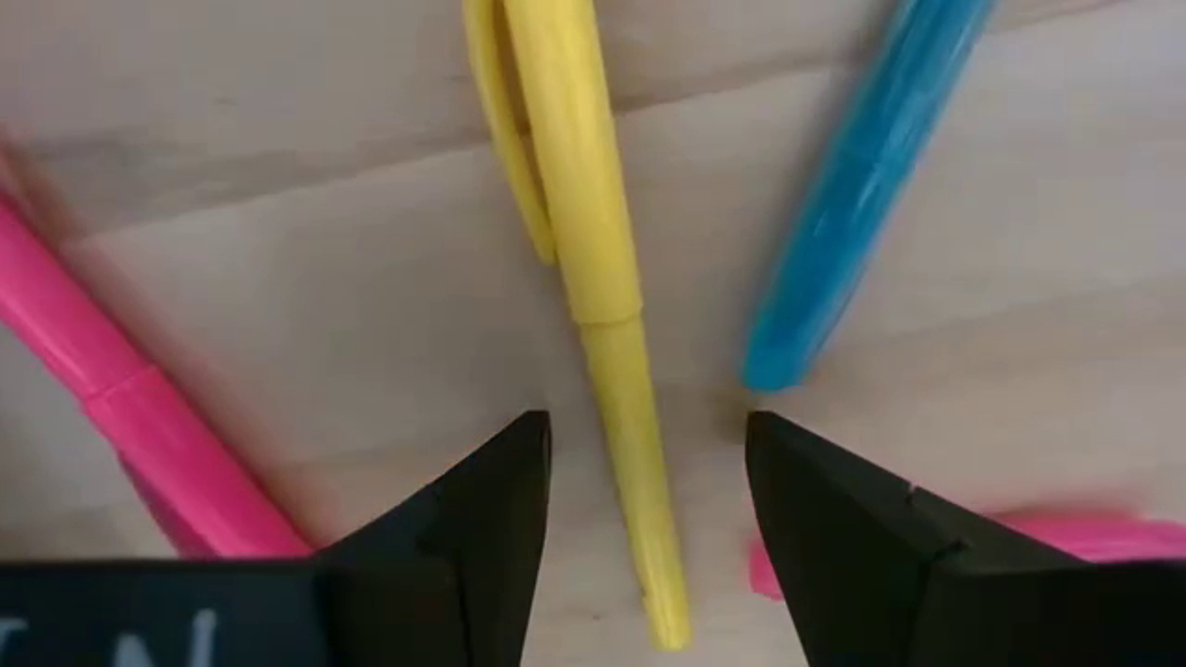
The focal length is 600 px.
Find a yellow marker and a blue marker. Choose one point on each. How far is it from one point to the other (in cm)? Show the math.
Yellow marker: at (601, 352), depth ≈ 10.0 cm
Blue marker: at (864, 186), depth ≈ 8.9 cm
Difference in the image plane ≈ 4.6 cm
Depth difference = 10.0 − 8.9 = 1.1 cm
Straight-line distance = √(difference in the image plane² + depth difference²) = √(4.6² + 1.1²) = 4.7 cm
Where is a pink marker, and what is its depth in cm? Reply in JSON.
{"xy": [132, 408], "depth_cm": 9.9}
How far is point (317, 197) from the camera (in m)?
0.09
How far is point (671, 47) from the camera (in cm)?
8.8
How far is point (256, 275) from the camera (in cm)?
9.9
